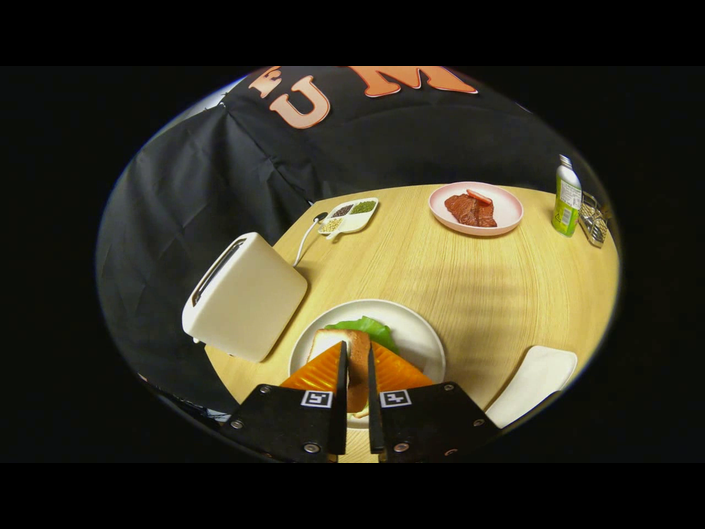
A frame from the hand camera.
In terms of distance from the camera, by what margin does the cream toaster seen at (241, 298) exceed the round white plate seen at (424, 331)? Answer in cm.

Around 4.7 centimetres.

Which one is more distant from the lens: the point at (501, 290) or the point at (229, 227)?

The point at (229, 227).

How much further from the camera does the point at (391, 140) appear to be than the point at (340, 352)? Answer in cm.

Around 32.4 centimetres.

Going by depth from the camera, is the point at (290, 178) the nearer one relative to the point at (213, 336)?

No.

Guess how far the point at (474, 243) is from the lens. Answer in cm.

Around 25.5 centimetres.

